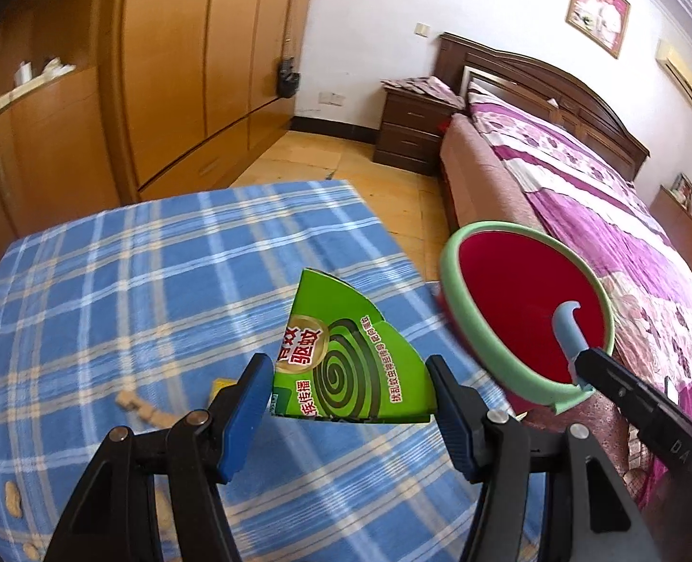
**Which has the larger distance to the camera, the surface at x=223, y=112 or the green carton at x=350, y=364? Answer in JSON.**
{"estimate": "surface at x=223, y=112"}

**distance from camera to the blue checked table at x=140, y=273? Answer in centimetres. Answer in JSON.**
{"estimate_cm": 23.9}

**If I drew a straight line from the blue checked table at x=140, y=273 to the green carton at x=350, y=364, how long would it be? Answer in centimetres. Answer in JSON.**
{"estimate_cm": 24.3}

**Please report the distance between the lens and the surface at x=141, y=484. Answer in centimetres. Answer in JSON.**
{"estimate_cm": 5.1}

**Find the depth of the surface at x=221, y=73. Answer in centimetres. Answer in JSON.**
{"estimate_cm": 86.1}

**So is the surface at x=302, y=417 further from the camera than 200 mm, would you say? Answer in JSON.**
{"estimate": false}

